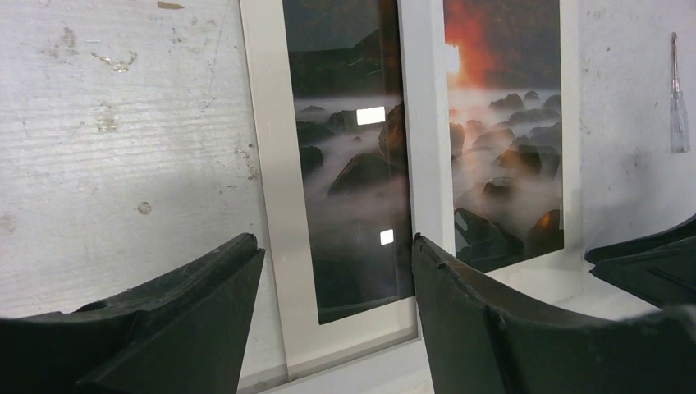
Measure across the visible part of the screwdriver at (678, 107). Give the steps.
True size ≈ 13.7 cm
Opposite edges: (674, 32), (681, 152)
Size in pixels = √((681 - 674)² + (152 - 32)²) = 120 px
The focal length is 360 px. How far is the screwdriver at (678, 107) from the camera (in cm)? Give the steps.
Depth = focal length × true size / size in pixels = 360 × 13.7 / 120 = 41.1 cm
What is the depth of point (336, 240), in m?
0.241
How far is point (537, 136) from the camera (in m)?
0.314
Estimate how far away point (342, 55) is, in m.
0.231
